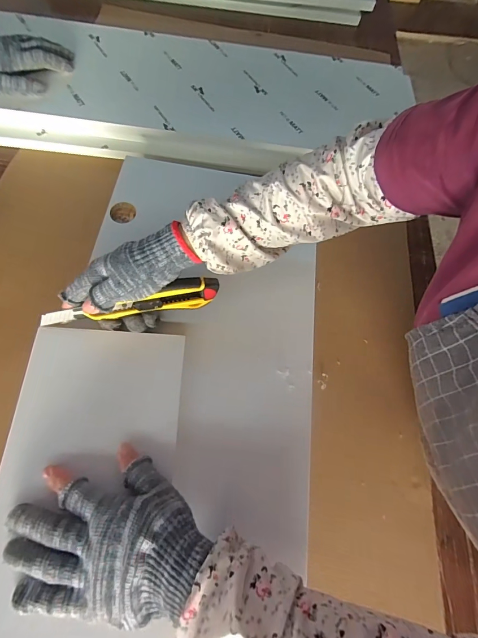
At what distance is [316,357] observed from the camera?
0.467 m

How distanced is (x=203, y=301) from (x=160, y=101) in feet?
1.187

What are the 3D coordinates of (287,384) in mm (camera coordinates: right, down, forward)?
(53, 71, 395)

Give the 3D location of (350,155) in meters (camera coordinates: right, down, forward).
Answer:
(0.102, -0.152, 0.309)

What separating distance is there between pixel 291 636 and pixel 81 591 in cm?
16.3

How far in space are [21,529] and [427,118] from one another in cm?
46.4

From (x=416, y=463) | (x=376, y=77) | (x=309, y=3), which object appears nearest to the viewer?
(x=416, y=463)

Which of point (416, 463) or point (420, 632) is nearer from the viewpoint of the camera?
point (420, 632)

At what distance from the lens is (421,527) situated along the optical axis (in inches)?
16.37

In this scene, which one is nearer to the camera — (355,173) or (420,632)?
(420,632)

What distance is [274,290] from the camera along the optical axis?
0.440 metres

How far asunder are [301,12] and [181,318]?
745mm

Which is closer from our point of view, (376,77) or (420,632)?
(420,632)

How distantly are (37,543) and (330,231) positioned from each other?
390 millimetres

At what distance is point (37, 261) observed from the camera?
1.598 ft

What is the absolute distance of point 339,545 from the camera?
40.2cm

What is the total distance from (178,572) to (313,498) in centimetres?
18.9

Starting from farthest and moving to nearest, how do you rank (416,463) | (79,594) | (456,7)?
(456,7)
(416,463)
(79,594)

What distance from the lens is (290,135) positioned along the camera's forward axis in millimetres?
535

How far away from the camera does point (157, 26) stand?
671mm

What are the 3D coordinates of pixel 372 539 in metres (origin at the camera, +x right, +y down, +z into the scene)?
(0.146, 0.241, 0.409)

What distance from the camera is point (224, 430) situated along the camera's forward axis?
0.370 meters

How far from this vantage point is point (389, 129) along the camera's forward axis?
11.32 inches
